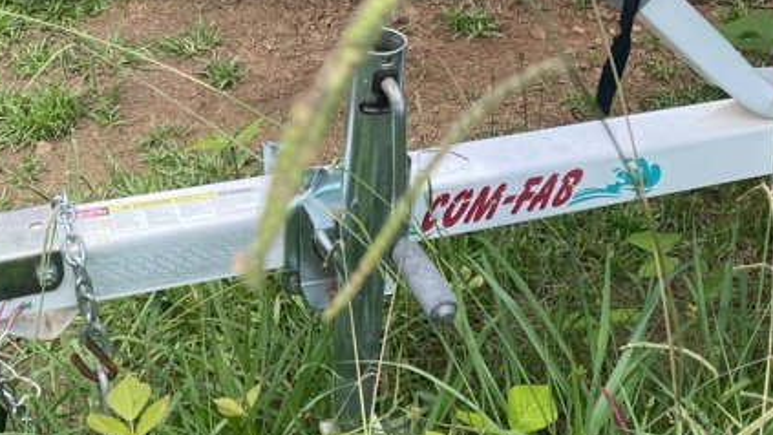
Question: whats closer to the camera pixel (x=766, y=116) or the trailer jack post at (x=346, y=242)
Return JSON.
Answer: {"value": "trailer jack post at (x=346, y=242)"}

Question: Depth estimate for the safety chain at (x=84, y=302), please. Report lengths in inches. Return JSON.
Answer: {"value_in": 71.6}

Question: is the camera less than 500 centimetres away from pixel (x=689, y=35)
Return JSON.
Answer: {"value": true}

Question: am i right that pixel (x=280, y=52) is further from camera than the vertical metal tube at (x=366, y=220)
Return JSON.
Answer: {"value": true}

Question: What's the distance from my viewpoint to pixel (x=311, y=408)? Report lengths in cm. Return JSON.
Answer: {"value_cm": 209.8}

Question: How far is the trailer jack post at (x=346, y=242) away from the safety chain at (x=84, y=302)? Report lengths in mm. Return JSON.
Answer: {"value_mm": 291}

